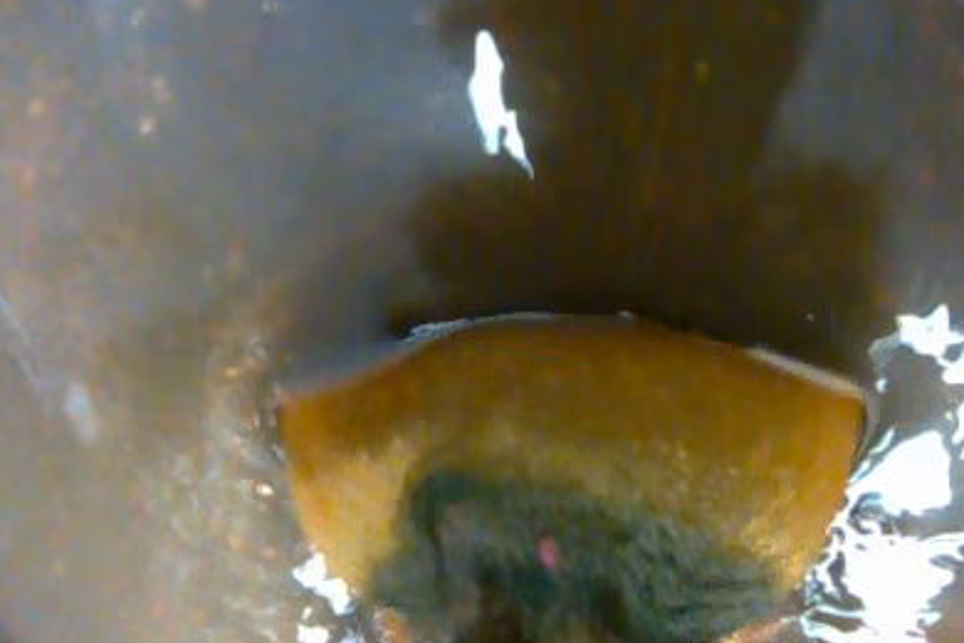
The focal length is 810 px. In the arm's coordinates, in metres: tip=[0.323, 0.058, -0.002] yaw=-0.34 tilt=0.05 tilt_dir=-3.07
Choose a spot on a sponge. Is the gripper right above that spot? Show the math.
Sponge: pixel (569, 461)
Going straight down, the gripper lands at: (584, 603)
Offset right in the picture ≈ -0.001 m
Offset up in the picture ≈ 0.027 m
Picture right, in the arm's axes = (cos(yaw), sin(yaw)) = (cos(-0.34), sin(-0.34)) = (0.943, -0.333)
Picture up, in the arm's axes = (-sin(yaw), cos(yaw)) = (0.333, 0.943)
Move = offset right * picture right + offset up * picture up = -0.001 * (0.943, -0.333) + 0.027 * (0.333, 0.943) = (0.008, 0.026) m
Goal = tip + move = (0.323, 0.058) + (0.008, 0.026) = (0.331, 0.084) m
Distance to move = sqrt(0.008^2 + 0.026^2) = 0.027 m
Lined up (within 0.02 m)? 0.027 >= 0.02, so no
